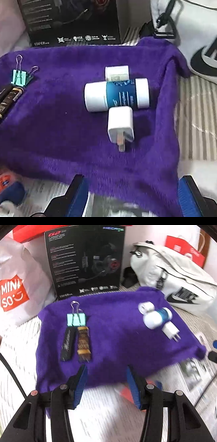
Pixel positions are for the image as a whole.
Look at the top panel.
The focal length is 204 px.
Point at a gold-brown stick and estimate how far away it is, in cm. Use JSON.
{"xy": [7, 104], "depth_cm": 27.2}
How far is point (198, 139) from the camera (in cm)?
22.4
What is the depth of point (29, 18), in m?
0.340
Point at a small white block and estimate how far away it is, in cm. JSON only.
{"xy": [118, 73], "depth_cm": 26.3}
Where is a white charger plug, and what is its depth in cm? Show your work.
Position in the image: (120, 126)
Endpoints: (119, 106), (121, 151)
Apparent span = √((121 - 119)² + (151 - 106)²) = 45 px
True span ≈ 4.7 cm
Distance = focal length · true span / apparent span = 204 · 4.7 / 45 = 21.3 cm
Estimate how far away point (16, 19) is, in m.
0.341
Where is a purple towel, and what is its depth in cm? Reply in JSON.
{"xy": [56, 127], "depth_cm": 24.4}
